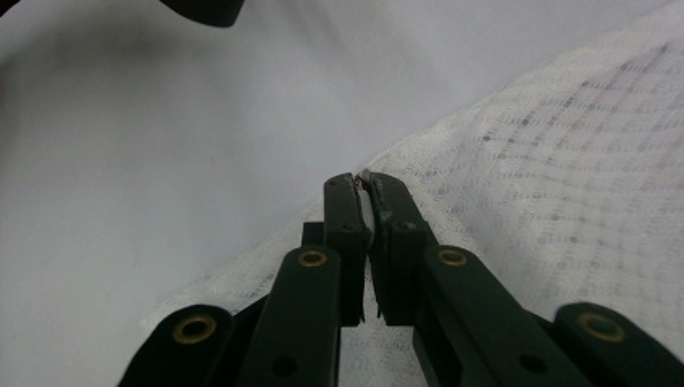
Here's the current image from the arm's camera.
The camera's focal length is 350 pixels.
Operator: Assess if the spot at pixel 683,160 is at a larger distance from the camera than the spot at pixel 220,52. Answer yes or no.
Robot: no
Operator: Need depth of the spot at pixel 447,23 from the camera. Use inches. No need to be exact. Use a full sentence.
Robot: The spot at pixel 447,23 has a depth from the camera of 5 in.
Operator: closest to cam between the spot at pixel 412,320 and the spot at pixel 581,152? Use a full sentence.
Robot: Of the spot at pixel 412,320 and the spot at pixel 581,152, the one in front from the camera's view is the spot at pixel 412,320.
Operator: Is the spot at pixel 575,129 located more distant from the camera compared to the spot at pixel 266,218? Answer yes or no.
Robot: no
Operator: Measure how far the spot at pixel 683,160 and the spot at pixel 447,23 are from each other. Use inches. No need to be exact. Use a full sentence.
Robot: The distance from the spot at pixel 683,160 to the spot at pixel 447,23 is 3 in.
